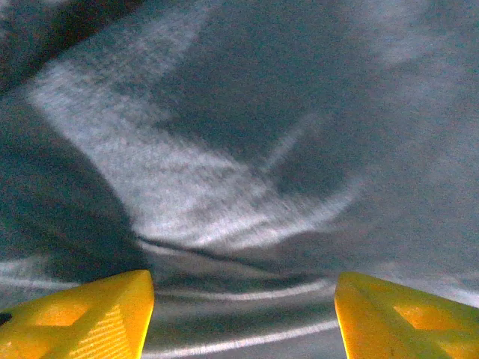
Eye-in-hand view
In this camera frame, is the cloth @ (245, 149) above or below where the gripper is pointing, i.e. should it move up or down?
Up
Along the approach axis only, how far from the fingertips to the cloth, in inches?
Approx. 0.5 in
